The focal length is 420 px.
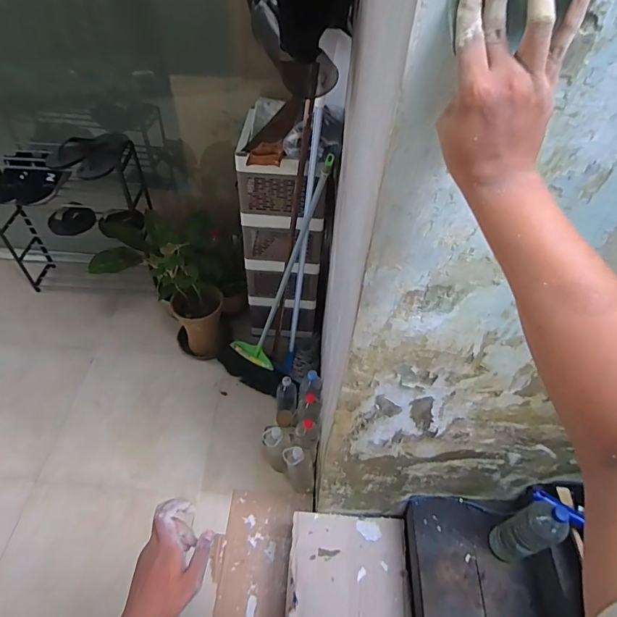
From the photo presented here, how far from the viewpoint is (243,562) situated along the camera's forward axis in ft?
4.489

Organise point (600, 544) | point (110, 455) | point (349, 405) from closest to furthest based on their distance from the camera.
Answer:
point (600, 544), point (349, 405), point (110, 455)

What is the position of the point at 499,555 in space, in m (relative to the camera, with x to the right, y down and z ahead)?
(0.495, 0.639, 1.082)

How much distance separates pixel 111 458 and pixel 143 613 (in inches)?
47.44

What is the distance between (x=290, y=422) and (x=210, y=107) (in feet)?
5.146

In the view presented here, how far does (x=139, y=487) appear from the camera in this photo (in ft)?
4.925

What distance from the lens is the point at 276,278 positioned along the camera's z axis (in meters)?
1.668

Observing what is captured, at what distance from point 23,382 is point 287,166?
1418mm

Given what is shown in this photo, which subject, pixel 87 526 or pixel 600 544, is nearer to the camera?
pixel 600 544

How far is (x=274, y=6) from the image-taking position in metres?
0.864

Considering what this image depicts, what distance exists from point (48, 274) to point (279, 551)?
167.4 cm

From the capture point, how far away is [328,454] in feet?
3.344

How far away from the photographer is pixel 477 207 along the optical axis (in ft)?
1.206

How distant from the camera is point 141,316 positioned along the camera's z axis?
2.014 meters

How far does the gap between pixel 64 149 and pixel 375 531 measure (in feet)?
5.684

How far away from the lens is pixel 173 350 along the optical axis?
1.905 m

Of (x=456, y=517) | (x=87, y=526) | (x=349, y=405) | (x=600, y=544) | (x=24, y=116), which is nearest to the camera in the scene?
(x=600, y=544)

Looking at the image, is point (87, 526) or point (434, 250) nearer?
point (434, 250)

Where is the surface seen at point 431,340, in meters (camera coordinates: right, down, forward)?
(0.200, 0.051, 0.676)

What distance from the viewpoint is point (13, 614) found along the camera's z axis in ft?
4.071

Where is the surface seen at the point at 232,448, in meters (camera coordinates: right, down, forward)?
(-0.299, 0.548, 1.633)

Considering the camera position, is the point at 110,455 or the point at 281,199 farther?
the point at 110,455

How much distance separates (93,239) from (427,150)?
2095 mm
